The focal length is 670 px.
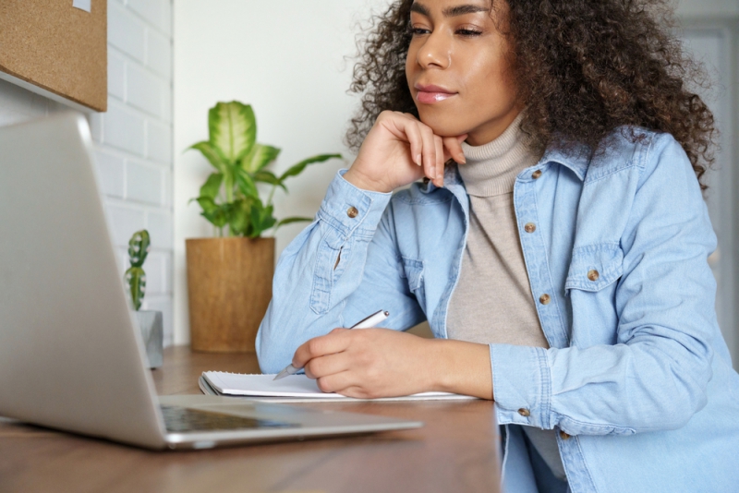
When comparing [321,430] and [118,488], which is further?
[321,430]

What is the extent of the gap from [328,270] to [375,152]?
21 centimetres

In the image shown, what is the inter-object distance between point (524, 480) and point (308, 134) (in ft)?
3.69

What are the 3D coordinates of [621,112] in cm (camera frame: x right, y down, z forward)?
(39, -21, 104)

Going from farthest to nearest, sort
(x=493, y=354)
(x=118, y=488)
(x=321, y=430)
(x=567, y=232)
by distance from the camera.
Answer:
(x=567, y=232)
(x=493, y=354)
(x=321, y=430)
(x=118, y=488)

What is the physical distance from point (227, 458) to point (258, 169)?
54.6 inches

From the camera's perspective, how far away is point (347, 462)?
45 cm

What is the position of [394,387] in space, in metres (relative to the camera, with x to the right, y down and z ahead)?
(0.03, 0.16, 0.74)

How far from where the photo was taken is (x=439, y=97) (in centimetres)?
109

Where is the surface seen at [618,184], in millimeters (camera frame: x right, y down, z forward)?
(352, -88, 944)

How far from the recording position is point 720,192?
2.21 meters

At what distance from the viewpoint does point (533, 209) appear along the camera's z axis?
105 cm

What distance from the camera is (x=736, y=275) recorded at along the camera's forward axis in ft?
7.19

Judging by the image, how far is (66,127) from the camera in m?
0.36

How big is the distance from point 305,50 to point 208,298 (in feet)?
2.42

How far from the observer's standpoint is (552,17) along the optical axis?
1.08 meters

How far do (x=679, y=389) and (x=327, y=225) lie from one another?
0.57 meters

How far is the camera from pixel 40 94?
1.29 m

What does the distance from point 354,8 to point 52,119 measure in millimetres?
1583

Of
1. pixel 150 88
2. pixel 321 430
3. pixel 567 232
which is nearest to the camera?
pixel 321 430

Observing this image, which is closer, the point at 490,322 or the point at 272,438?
the point at 272,438

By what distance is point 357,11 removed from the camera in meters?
1.82
